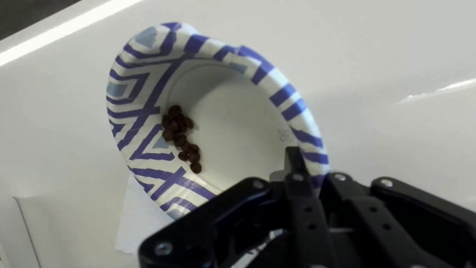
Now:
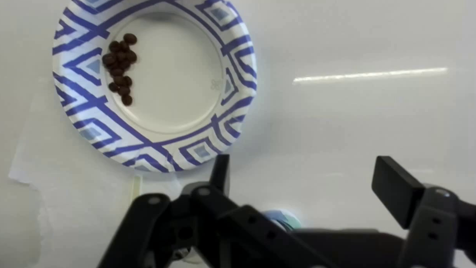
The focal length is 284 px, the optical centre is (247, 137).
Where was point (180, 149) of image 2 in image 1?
hidden
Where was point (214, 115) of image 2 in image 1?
hidden
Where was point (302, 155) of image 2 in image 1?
hidden
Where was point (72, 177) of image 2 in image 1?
hidden
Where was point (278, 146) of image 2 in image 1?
hidden
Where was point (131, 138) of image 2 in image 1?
hidden
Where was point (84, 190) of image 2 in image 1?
hidden
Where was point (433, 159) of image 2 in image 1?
out of view
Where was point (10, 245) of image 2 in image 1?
out of view
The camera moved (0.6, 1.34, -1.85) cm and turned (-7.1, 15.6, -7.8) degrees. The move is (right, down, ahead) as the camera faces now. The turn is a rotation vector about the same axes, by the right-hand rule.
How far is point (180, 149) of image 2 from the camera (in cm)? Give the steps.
Same point in image 1: hidden, so can't triangulate
Depth ≈ 23.3 cm
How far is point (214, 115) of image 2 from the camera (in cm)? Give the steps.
Same point in image 1: hidden, so can't triangulate
Depth ≈ 23.9 cm
